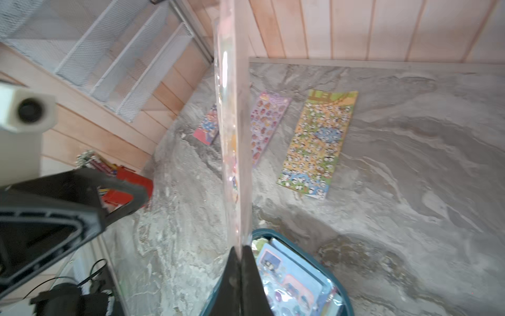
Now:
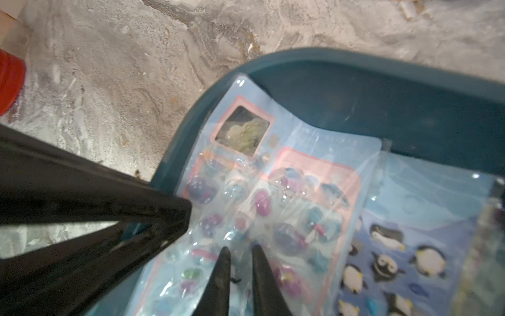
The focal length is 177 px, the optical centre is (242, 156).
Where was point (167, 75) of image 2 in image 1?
[214, 203]
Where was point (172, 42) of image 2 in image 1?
[216, 188]
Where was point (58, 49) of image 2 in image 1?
[169, 179]
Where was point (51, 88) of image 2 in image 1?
[165, 198]
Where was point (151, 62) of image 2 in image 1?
[208, 196]
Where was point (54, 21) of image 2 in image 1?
[167, 163]
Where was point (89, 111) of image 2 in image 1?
[181, 214]
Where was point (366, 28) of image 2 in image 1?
[283, 199]
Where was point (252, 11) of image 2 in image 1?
[246, 182]
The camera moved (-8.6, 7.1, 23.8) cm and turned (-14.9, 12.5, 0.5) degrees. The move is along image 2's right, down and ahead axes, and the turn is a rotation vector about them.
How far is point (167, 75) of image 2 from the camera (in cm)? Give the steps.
Match in image 1: (214, 203)
Lens distortion: small, but non-square pixels can throw off triangulation
Estimated depth ≈ 17.2 cm
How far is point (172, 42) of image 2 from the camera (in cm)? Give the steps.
Match in image 1: (216, 188)
Lens distortion: small, but non-square pixels can throw off triangulation
Estimated depth ≈ 17.8 cm
